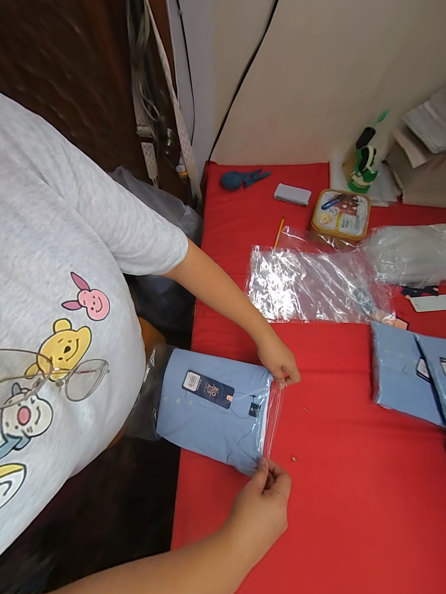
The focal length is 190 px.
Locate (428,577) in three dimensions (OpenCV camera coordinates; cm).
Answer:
(38.9, 53.2, 35.8)

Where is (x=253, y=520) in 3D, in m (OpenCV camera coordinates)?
(0.045, 0.334, 0.281)

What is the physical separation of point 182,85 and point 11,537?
102.3 centimetres

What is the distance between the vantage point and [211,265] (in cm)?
35.2

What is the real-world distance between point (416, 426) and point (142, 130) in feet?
3.69

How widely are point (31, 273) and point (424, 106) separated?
116.6 cm

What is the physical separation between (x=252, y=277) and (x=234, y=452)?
455mm

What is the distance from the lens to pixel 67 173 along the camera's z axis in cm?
18.1

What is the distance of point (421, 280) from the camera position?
55.7cm

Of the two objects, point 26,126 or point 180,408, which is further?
point 180,408

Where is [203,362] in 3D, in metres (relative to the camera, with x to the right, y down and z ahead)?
(-0.048, 0.161, 0.468)

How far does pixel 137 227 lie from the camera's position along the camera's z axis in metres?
0.25

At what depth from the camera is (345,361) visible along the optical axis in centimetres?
50.5

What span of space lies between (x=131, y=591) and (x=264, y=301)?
1.769ft

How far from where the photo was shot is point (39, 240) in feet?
0.57

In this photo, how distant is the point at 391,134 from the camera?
797mm

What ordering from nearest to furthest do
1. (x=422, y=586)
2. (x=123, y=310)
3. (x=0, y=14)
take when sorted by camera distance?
1. (x=123, y=310)
2. (x=422, y=586)
3. (x=0, y=14)

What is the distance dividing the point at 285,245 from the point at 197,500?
73.0cm

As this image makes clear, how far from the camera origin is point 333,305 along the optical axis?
0.57 metres

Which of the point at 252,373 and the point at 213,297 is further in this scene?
the point at 252,373

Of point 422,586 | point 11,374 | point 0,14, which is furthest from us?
point 0,14

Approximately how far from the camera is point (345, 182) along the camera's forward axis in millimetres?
770

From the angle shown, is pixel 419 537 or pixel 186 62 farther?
pixel 186 62
